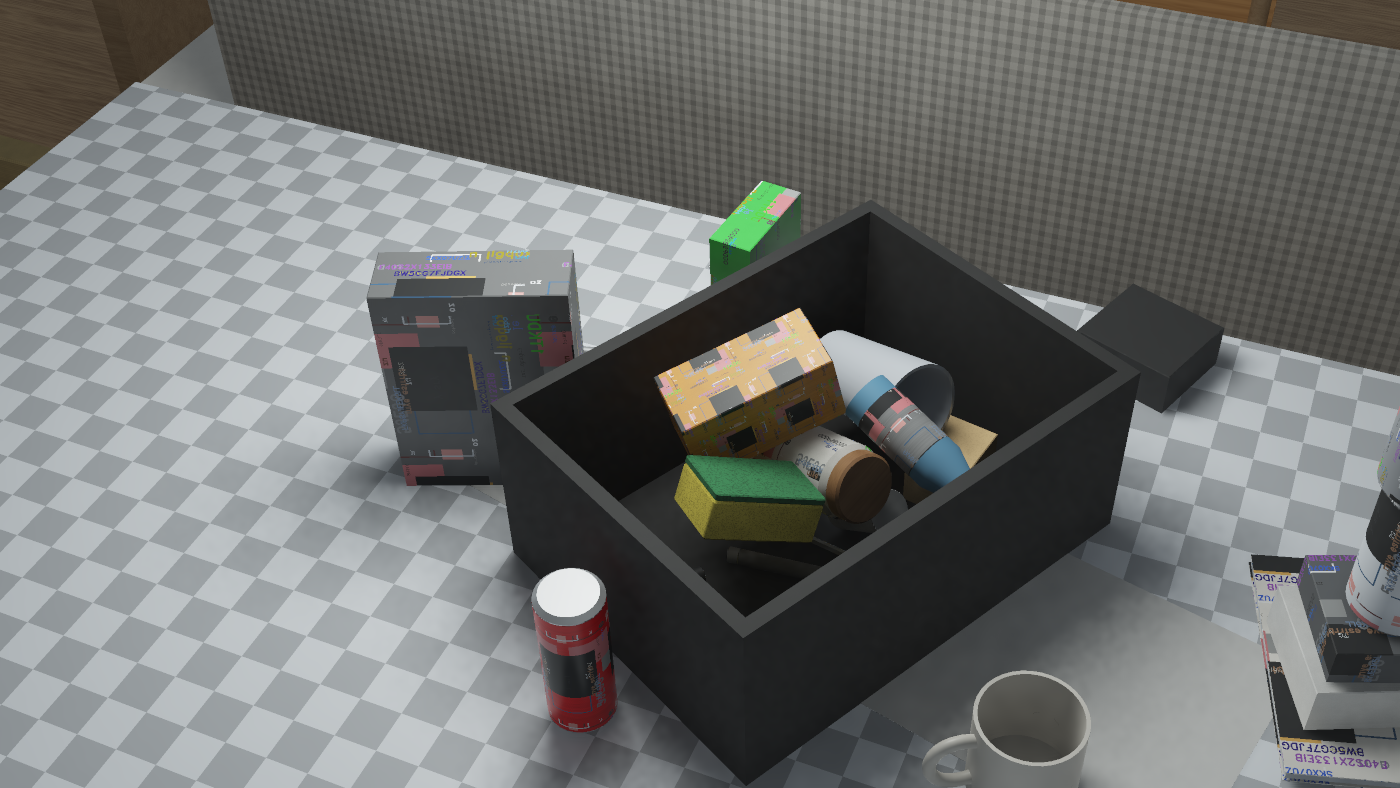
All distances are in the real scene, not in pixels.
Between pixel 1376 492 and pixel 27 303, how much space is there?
1280 mm

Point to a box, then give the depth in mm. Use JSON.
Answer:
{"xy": [466, 348], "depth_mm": 1318}

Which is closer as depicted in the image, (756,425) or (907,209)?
(756,425)

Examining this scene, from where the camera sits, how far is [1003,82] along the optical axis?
1657 mm

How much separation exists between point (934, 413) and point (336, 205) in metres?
0.721

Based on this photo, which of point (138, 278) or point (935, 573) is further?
point (138, 278)

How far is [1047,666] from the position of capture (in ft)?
4.144

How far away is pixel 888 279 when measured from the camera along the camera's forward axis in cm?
144.3

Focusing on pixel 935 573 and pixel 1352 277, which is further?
pixel 1352 277

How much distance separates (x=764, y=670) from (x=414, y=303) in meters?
0.410

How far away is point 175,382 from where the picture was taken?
1.538m

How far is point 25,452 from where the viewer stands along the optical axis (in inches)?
58.02

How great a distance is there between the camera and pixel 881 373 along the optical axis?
4.369ft

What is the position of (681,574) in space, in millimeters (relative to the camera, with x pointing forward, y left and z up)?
(1119, 13, -123)

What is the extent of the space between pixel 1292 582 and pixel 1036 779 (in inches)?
12.88

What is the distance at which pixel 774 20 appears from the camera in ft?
5.642

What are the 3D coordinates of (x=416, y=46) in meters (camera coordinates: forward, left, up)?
(1.946, 0.337, 0.413)

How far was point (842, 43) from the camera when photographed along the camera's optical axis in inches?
67.10
